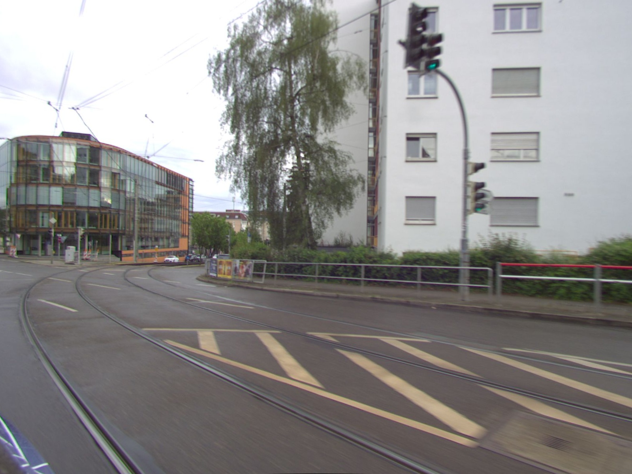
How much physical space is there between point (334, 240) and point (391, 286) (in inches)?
969

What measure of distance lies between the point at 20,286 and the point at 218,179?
1083 cm

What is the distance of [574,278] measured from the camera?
10608mm

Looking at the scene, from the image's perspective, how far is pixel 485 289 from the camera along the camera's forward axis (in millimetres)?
12112

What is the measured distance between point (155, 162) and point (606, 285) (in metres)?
78.8

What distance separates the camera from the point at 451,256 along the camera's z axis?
12.9 m

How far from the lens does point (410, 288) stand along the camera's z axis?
41.9 ft

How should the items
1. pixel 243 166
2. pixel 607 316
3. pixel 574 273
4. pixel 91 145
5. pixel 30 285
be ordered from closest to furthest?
pixel 607 316
pixel 574 273
pixel 30 285
pixel 243 166
pixel 91 145

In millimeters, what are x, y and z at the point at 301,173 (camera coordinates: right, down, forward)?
(-739, -3331, 21169)

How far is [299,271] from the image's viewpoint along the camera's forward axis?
1461 centimetres

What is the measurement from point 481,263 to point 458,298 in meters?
2.66

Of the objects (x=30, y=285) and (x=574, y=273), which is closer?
(x=574, y=273)

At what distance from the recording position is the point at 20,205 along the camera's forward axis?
57886 mm

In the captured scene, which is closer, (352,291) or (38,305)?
(38,305)

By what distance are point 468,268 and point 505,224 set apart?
17.8ft

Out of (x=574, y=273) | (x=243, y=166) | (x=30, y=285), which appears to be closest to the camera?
(x=574, y=273)

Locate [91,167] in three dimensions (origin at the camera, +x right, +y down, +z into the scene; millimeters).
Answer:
(-33985, -10241, 60135)

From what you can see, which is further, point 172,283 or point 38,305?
point 172,283

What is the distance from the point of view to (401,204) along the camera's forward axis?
17459mm

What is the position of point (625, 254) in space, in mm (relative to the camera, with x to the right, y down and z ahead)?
(7769, 439, 9806)

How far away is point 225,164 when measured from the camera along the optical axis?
21.9 m

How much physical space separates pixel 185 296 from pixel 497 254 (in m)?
9.54

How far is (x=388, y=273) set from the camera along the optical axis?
47.7 feet
